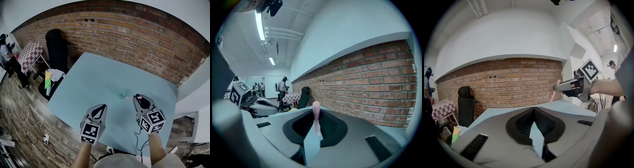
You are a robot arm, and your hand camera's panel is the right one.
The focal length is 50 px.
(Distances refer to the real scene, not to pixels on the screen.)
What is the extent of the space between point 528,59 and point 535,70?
0.181 m

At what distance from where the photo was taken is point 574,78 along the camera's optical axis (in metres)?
0.162

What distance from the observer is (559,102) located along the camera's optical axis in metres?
0.673

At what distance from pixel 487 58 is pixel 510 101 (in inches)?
24.53

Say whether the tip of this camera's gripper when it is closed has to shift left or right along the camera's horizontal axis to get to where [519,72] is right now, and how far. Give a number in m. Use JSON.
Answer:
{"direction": "left", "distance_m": 0.164}

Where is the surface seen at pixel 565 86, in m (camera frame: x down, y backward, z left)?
(0.011, -0.170, -0.134)

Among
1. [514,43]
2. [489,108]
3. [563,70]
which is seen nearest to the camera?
[514,43]

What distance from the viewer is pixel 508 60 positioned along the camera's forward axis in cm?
59.2

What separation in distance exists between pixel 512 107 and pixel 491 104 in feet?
1.020

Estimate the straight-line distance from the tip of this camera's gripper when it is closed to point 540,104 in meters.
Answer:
0.649

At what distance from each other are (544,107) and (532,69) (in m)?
0.531

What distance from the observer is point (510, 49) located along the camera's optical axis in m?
0.465

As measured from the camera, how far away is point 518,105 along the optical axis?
2.101 feet

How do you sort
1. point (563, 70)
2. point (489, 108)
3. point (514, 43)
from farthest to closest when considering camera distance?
point (563, 70)
point (489, 108)
point (514, 43)

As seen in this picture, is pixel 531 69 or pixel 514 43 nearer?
pixel 514 43

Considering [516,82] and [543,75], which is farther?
[543,75]

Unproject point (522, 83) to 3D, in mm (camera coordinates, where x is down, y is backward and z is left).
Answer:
(-2, -644, 113)

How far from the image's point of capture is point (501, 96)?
0.591 meters

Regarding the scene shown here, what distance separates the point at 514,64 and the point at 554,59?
56.5 cm

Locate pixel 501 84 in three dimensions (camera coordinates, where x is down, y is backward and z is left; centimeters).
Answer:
(1.9, -58.8, 39.0)

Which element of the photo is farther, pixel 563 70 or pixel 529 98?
pixel 563 70

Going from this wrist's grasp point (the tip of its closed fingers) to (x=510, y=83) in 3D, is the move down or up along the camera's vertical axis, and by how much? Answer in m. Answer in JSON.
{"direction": "up", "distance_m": 0.055}

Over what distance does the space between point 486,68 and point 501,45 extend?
14.60 inches

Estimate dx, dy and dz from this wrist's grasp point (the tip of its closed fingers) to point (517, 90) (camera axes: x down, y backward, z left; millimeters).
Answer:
(49, -524, 186)

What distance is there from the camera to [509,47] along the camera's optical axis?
0.460 metres

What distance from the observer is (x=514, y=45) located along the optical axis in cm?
46.9

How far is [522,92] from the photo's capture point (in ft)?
2.122
